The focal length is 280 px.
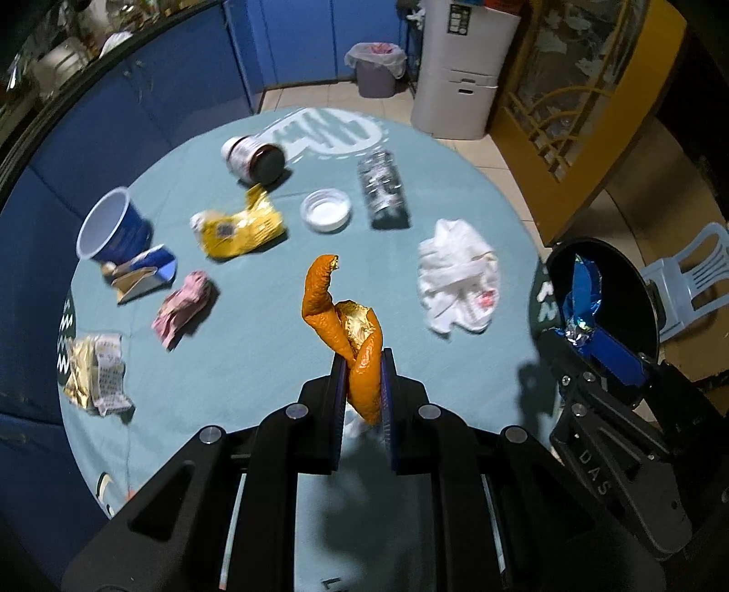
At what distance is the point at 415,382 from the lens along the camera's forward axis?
94 mm

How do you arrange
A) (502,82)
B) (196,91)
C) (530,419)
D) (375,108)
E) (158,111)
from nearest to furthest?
(530,419) → (158,111) → (196,91) → (502,82) → (375,108)

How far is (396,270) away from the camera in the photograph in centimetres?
21.8

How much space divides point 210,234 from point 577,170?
985 mm

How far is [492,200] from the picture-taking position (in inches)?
9.82

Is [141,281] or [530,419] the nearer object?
[530,419]

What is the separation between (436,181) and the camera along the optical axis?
257mm

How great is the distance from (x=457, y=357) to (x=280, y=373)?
127mm

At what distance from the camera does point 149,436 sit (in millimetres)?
161

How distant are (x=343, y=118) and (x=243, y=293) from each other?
24.2cm

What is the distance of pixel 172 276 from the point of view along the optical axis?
213mm

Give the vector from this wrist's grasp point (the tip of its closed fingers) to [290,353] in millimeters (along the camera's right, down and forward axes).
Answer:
(-53, 8, 63)

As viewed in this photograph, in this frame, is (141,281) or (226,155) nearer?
(141,281)

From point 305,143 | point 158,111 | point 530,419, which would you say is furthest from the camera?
point 158,111

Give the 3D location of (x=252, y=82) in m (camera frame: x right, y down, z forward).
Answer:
(-0.607, -1.140, 1.115)

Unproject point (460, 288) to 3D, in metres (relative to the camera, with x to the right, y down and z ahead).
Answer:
(0.069, -0.003, 0.194)

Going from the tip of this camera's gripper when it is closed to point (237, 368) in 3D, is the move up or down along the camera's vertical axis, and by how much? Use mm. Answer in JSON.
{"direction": "down", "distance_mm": 21}

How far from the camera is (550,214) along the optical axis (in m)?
0.848

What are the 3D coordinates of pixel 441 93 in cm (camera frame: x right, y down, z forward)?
(31.8, -82.8, 92.3)

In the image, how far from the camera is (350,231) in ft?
0.762

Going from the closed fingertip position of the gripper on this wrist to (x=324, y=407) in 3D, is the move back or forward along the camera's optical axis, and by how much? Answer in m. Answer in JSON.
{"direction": "back", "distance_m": 0.050}

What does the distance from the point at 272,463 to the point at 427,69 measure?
1.275 meters

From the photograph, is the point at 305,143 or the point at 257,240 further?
the point at 305,143

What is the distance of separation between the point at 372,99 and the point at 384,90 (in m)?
0.081

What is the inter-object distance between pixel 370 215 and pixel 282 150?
4.27 inches

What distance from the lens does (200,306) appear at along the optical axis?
0.650 ft

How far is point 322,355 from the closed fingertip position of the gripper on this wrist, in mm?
70
